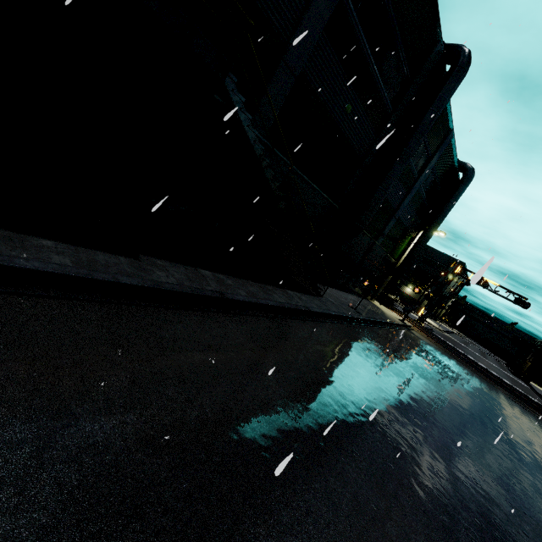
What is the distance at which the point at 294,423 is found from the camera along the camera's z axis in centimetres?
496

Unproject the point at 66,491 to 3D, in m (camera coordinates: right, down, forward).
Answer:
(-1.84, 1.98, 2.44)

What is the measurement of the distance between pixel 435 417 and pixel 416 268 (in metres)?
65.4

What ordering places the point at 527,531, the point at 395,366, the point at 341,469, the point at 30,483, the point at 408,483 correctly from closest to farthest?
1. the point at 30,483
2. the point at 341,469
3. the point at 408,483
4. the point at 527,531
5. the point at 395,366

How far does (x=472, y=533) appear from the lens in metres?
4.93

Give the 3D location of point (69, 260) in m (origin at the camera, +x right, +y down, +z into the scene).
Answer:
(-3.88, -0.20, 5.20)

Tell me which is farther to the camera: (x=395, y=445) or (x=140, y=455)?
(x=395, y=445)

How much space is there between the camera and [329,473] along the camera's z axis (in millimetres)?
4328

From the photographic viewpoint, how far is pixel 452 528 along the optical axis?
475 centimetres

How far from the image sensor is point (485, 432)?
10.7 metres

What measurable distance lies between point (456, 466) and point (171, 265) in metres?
9.13

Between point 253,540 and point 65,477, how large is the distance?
201cm

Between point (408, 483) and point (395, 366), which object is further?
point (395, 366)

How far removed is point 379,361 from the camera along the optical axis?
11539 mm

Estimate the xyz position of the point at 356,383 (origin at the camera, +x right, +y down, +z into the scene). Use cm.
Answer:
(258, 337, 813)

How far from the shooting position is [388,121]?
15242mm

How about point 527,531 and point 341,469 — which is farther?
point 527,531

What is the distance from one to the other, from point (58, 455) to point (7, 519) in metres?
0.55

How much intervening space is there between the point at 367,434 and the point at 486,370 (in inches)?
1231

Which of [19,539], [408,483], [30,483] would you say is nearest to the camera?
[19,539]

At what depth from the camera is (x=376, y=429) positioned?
633cm

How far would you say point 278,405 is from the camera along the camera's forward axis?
17.0ft

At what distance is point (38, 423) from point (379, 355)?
12.3m
